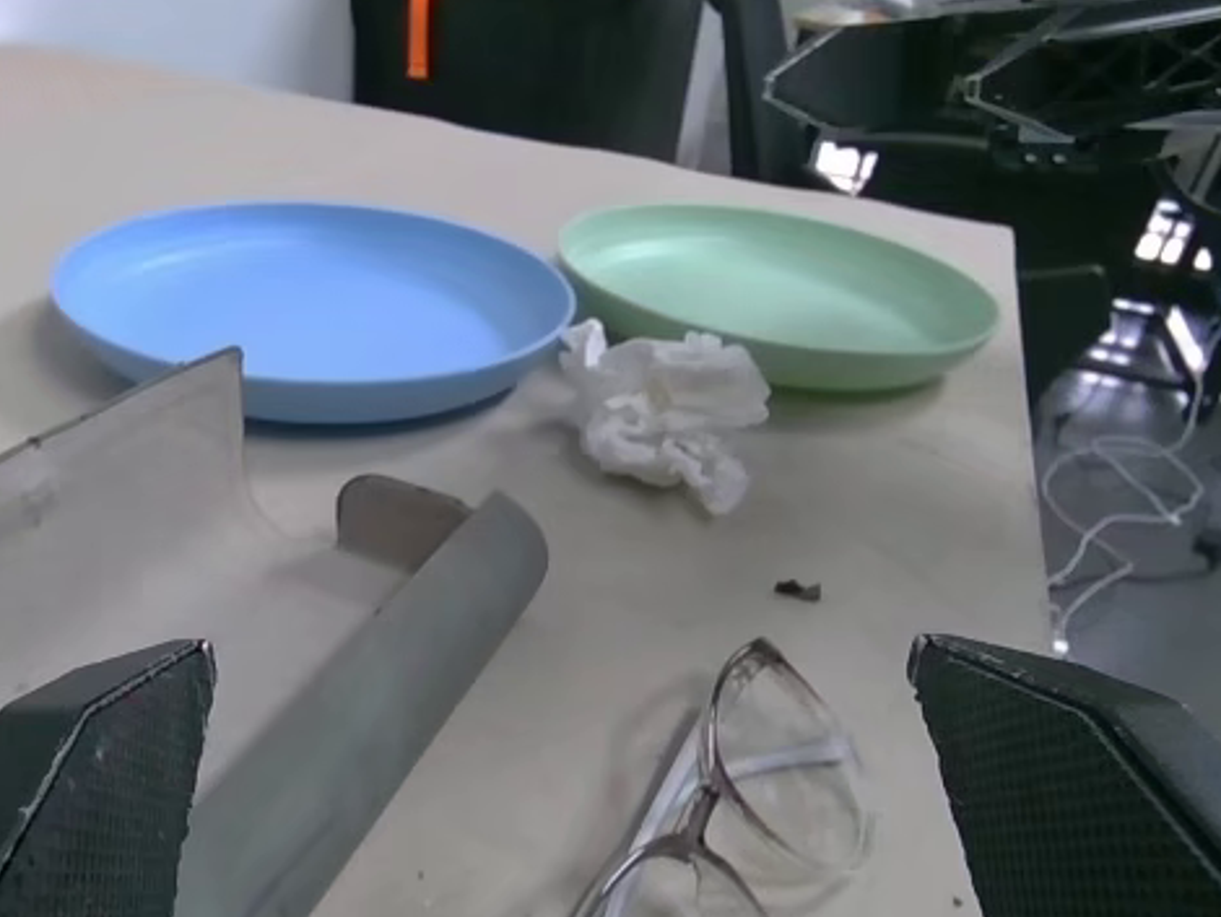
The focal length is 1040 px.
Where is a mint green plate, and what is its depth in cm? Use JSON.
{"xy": [780, 287], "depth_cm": 49.8}
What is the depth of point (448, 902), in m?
0.191
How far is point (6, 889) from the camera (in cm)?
6.2
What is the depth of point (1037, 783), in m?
0.078
